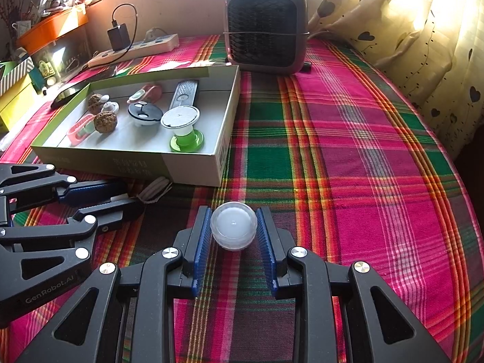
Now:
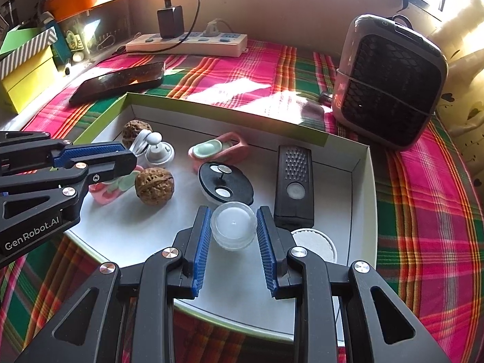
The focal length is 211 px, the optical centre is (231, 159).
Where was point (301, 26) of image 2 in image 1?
[221, 17]
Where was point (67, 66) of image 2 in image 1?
[44, 89]
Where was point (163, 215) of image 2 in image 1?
[111, 137]
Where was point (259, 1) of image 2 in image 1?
[185, 6]
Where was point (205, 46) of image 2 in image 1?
[145, 49]
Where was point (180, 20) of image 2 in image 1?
[126, 34]
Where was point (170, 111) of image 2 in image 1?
[117, 86]
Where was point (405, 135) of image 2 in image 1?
[283, 57]
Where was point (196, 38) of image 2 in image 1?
[138, 45]
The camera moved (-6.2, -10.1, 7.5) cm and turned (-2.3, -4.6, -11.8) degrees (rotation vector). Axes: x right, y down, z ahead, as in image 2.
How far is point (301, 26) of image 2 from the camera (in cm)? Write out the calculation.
Same point in image 1: (221, 17)
Lens distortion: too large to triangulate
Depth: about 37.5 cm
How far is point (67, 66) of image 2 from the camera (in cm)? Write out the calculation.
Same point in image 1: (44, 89)
Lens distortion: too large to triangulate
Depth: about 36.5 cm
